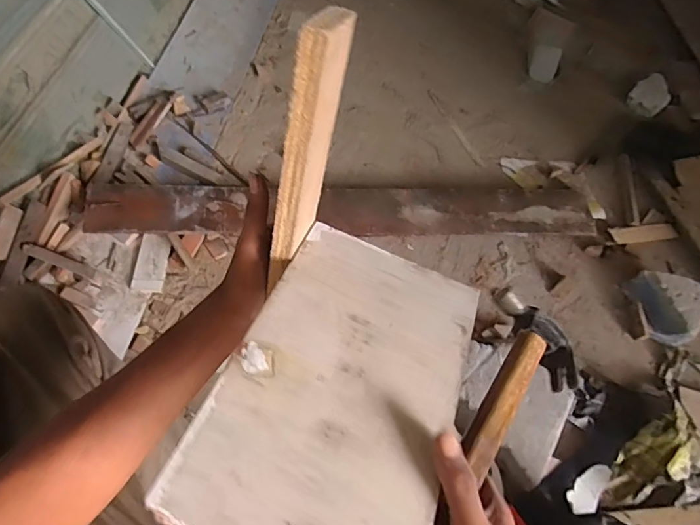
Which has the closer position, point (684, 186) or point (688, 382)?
point (688, 382)

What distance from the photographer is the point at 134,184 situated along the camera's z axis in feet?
3.01

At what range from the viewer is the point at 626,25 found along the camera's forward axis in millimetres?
1580

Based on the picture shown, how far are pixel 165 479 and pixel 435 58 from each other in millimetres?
1395

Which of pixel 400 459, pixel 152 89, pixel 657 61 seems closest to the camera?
pixel 400 459

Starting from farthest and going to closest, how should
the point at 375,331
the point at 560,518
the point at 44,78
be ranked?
1. the point at 44,78
2. the point at 560,518
3. the point at 375,331

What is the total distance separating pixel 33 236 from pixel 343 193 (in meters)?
0.62

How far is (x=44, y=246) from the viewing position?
0.84 metres

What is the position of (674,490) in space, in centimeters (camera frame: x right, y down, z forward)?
(51.6, 36.8, 80.8)

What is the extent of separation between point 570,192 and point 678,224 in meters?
0.26

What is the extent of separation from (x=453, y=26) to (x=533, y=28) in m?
0.23

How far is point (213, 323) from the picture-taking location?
38.6 centimetres

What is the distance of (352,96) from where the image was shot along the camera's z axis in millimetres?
1213

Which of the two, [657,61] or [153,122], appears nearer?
[153,122]

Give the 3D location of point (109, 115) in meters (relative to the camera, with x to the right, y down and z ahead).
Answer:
(-0.547, -0.334, 1.019)

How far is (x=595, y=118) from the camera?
4.306 feet

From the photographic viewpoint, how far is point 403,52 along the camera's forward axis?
1392 mm

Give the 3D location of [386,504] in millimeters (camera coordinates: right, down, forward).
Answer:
(20, 139, 270)

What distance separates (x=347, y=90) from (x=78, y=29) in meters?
0.64

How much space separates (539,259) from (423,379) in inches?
32.22

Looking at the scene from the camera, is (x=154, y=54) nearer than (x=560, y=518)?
No

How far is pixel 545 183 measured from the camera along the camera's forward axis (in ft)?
3.90

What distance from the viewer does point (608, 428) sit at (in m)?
0.88
